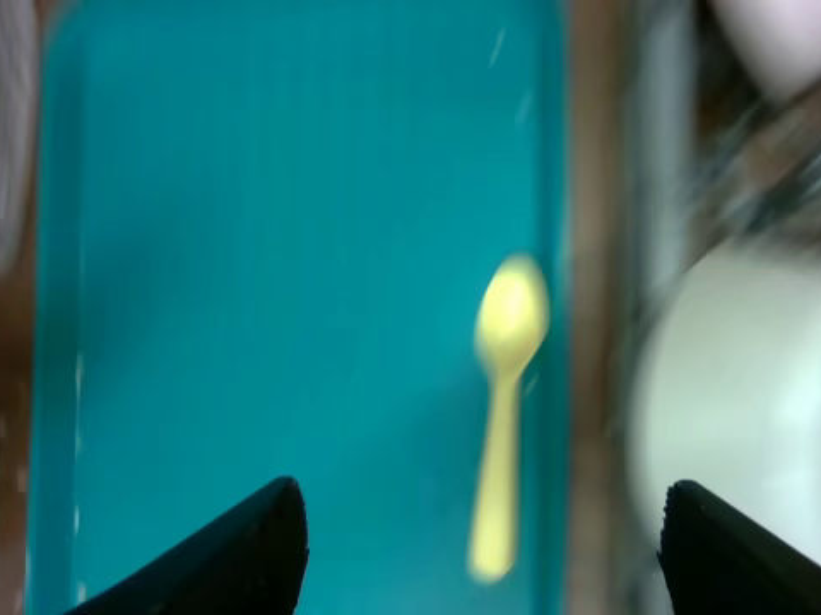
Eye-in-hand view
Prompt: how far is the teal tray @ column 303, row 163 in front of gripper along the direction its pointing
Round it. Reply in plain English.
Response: The approach-axis offset between the TCP and the teal tray @ column 303, row 163 is 24 cm.

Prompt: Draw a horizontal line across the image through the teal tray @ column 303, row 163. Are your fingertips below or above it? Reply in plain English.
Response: The fingertips appear below the teal tray @ column 303, row 163 in the image.

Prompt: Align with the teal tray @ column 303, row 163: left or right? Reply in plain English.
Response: To reach the teal tray @ column 303, row 163, the hand has to go left.

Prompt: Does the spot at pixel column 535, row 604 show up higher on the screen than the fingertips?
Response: No.

